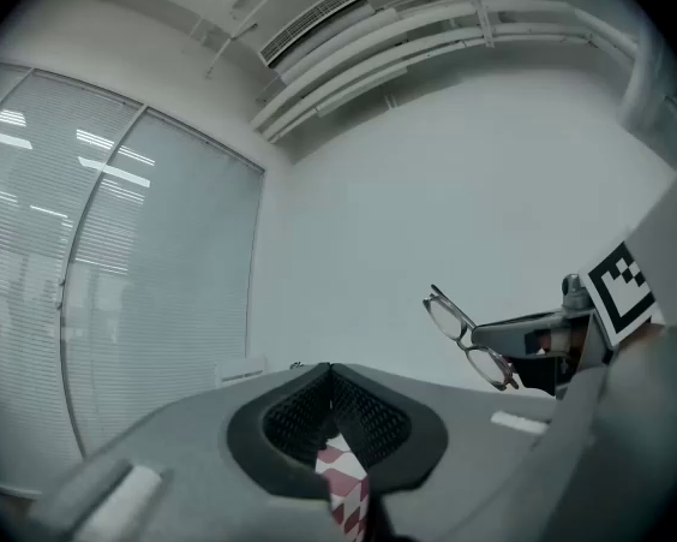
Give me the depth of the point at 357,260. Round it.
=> 107 centimeters
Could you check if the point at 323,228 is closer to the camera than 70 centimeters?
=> No
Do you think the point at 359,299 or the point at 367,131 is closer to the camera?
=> The point at 359,299
